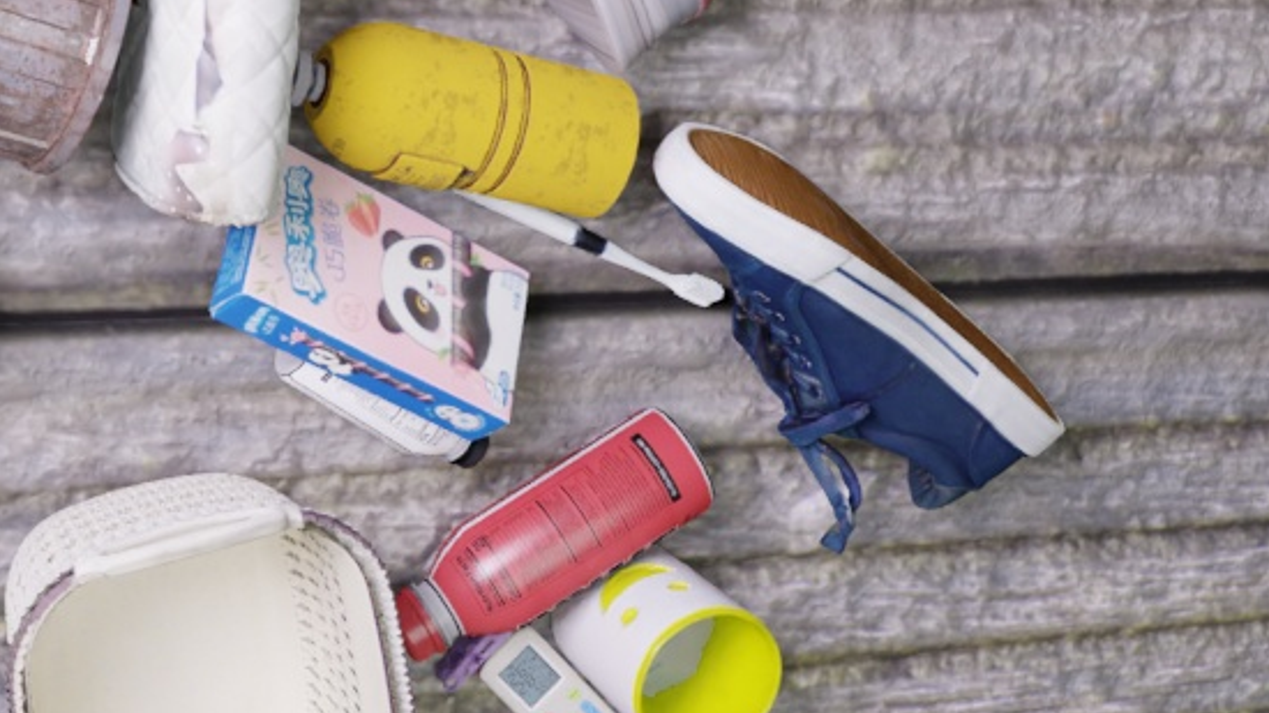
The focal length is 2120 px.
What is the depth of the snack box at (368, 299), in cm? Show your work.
Edges: (227, 233), (513, 396)
Actual size: about 15.5 cm
Size in pixels = sqrt((513 - 227)^2 + (396 - 233)^2) = 329 px
Depth = focal length * actual size / size in pixels = 2120 * 15.5 / 329 = 99.9 cm
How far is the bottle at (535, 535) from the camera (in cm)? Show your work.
Edges: (401, 629), (696, 450)
Actual size: about 17.6 cm
Size in pixels = sqrt((696 - 401)^2 + (629 - 450)^2) = 345 px
Depth = focal length * actual size / size in pixels = 2120 * 17.6 / 345 = 108.2 cm
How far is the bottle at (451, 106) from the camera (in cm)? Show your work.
Edges: (303, 73), (638, 150)
Actual size: about 16.0 cm
Size in pixels = sqrt((638 - 303)^2 + (150 - 73)^2) = 344 px
Depth = focal length * actual size / size in pixels = 2120 * 16.0 / 344 = 98.6 cm
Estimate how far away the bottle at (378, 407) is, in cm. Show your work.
Edges: (274, 367), (482, 459)
Actual size: about 11.1 cm
Size in pixels = sqrt((482 - 274)^2 + (459 - 367)^2) = 227 px
Depth = focal length * actual size / size in pixels = 2120 * 11.1 / 227 = 103.7 cm
